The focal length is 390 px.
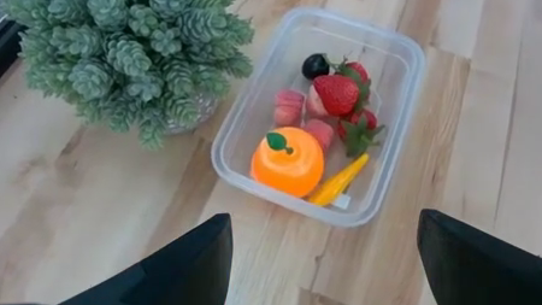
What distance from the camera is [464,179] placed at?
1.048 feet

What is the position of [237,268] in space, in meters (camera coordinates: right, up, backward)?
(-0.024, -0.086, -0.288)

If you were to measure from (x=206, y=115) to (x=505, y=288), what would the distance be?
0.898ft

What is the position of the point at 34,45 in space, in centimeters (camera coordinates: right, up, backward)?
(-14.7, 6.6, -24.8)

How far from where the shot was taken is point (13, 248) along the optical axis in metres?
0.296

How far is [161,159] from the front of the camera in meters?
0.329

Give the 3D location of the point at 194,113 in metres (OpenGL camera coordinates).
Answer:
(-0.049, 0.025, -0.257)

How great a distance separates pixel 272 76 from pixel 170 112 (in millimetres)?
137

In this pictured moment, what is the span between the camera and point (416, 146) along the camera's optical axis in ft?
1.094

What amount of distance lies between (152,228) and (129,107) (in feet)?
0.323

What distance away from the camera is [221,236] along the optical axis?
9.1cm

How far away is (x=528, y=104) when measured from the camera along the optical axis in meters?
0.352

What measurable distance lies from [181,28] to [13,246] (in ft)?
0.685

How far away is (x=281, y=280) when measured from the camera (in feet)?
0.932

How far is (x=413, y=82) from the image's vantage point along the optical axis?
309 mm

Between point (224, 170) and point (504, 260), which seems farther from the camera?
point (224, 170)

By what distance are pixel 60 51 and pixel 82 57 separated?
19mm

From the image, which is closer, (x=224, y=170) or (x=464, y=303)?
(x=464, y=303)

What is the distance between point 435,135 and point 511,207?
0.278 feet

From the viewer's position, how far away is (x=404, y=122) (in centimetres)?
28.8

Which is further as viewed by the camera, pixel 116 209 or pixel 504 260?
pixel 116 209

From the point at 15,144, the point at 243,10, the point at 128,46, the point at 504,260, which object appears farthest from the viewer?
the point at 243,10

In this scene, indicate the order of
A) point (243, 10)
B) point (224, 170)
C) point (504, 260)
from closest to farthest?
point (504, 260)
point (224, 170)
point (243, 10)
